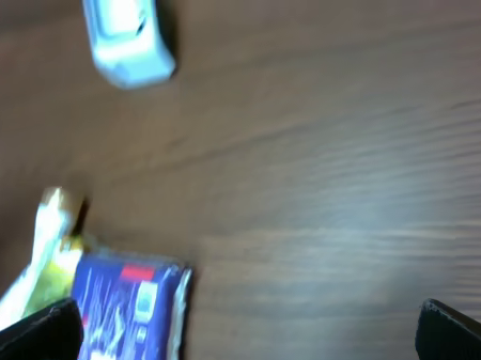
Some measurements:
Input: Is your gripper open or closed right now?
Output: It's open.
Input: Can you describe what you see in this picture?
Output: A blurry view of a dark brown wooden surface shows a blue-purple packet with a barcode and a red patch, a white and yellow-green item next to it, a light blue and white object near the top, and two dark gripper tips at the bottom corners.
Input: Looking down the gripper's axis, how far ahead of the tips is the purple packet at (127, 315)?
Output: approx. 188 millimeters
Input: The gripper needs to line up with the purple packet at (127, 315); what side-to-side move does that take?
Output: 120 millimeters to the left
